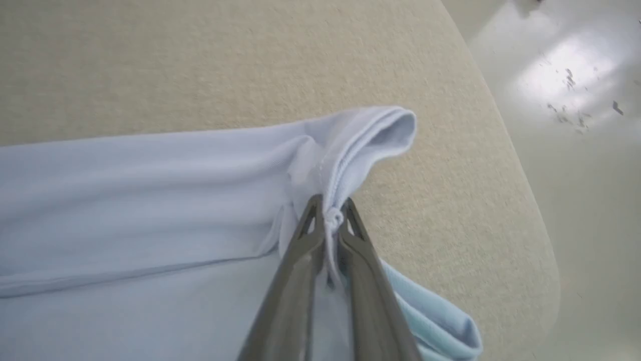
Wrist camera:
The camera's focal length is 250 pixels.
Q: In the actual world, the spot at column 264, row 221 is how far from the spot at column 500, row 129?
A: 25.2 centimeters
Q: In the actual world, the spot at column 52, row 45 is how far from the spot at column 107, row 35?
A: 4.2 centimeters
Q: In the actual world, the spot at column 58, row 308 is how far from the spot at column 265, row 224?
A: 12.4 centimeters
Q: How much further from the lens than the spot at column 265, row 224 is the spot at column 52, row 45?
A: 2.7 centimeters
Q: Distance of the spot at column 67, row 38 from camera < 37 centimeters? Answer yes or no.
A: yes
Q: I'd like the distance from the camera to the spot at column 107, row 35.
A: 19.8 centimeters
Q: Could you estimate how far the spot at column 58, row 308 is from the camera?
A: 13.1 centimeters
